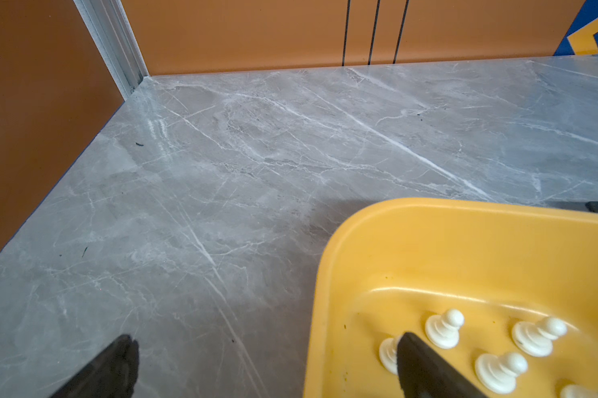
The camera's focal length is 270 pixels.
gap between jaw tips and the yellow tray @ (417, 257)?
Roughly 4.1 inches.
